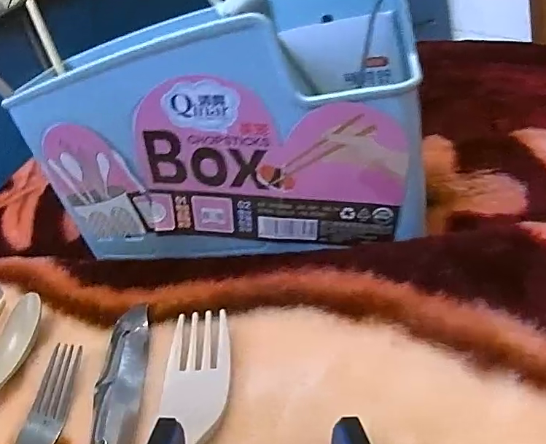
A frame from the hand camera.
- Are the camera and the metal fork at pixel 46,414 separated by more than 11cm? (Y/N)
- Y.
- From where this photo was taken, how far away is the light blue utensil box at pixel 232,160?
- 18cm.
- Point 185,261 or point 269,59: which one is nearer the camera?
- Point 269,59.
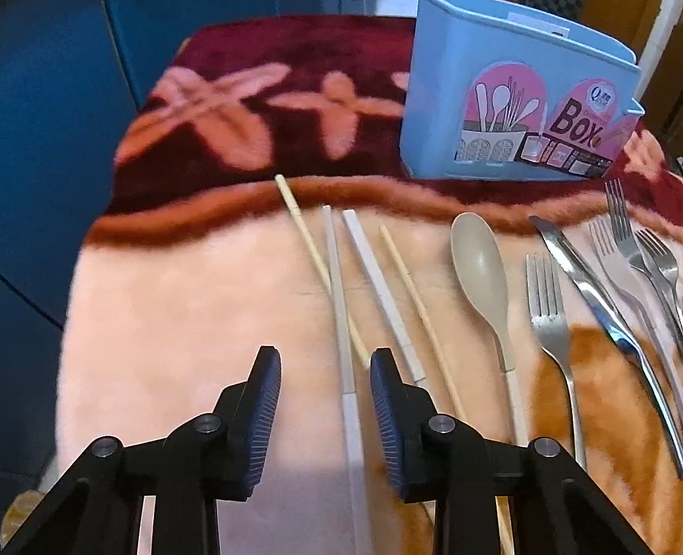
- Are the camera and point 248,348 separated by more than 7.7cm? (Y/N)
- Y.
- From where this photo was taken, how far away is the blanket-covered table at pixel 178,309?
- 15cm.
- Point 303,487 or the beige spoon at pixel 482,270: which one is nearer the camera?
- Point 303,487.
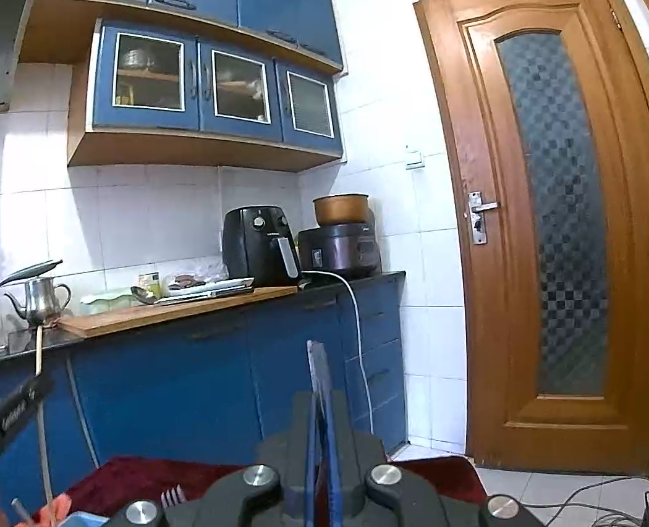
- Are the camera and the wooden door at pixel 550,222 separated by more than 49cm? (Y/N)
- Y.
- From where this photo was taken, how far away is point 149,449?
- 72cm.
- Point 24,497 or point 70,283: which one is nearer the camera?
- Point 24,497.
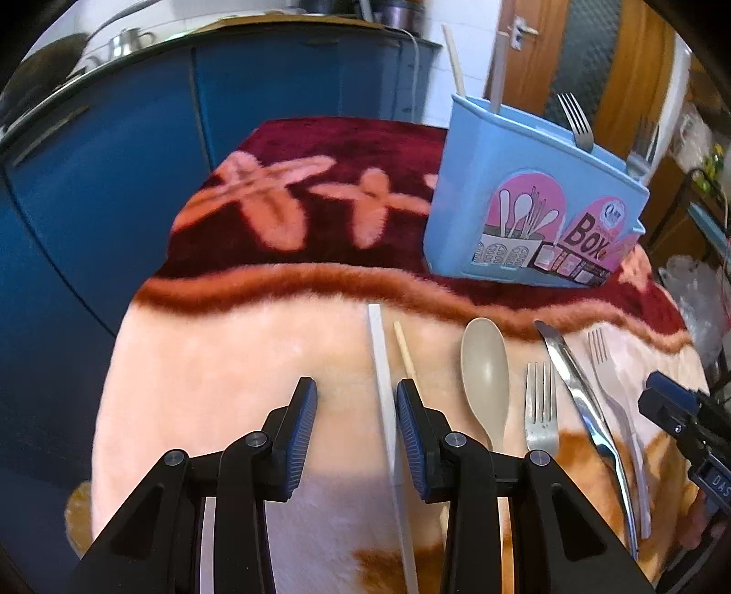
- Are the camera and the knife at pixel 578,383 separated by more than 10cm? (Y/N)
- Y.
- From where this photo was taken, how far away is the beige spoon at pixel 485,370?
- 13cm.
